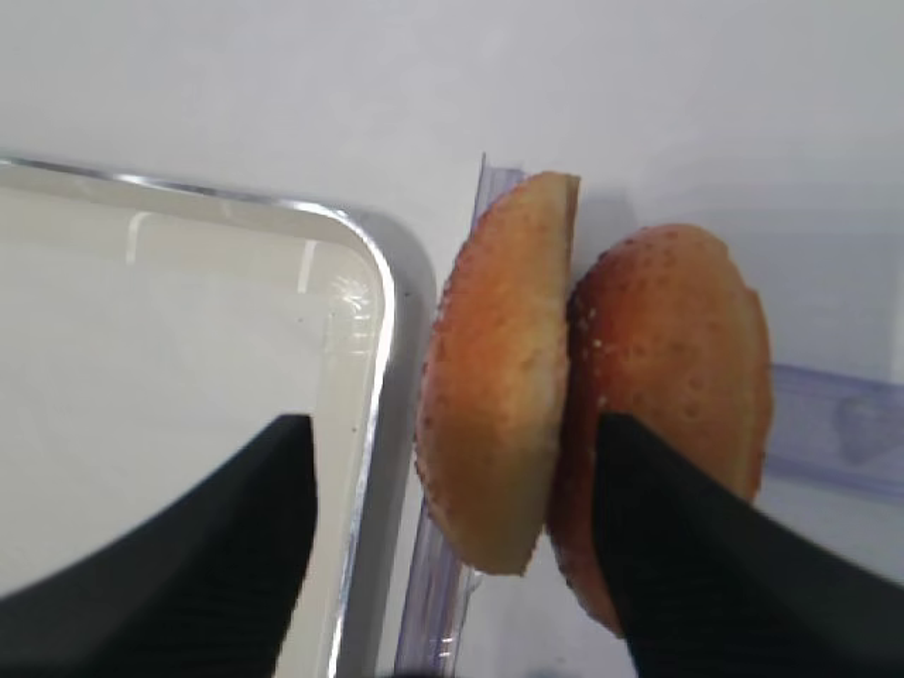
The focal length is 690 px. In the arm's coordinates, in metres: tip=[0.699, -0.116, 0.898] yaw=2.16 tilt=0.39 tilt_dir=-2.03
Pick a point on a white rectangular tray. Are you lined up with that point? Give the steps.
White rectangular tray: at (177, 314)
Where the gripper would land: (462, 447)
Offset right in the picture ≈ -0.119 m
Offset up in the picture ≈ 0.020 m
Picture right, in the arm's axes = (cos(yaw), sin(yaw)) = (cos(2.16), sin(2.16)) = (-0.556, 0.831)
Picture up, in the arm's axes = (-sin(yaw), cos(yaw)) = (-0.831, -0.556)
Move = offset right × picture right + offset up × picture up = -0.119 × (-0.556, 0.831) + 0.020 × (-0.831, -0.556) = (0.050, -0.110) m
Goal = tip + move = (0.699, -0.116) + (0.050, -0.110) = (0.749, -0.226) m
Distance to move = √(0.050² + (-0.110)²) = 0.121 m
Lined up (within 0.02 m)? 0.121 ≥ 0.02, so no
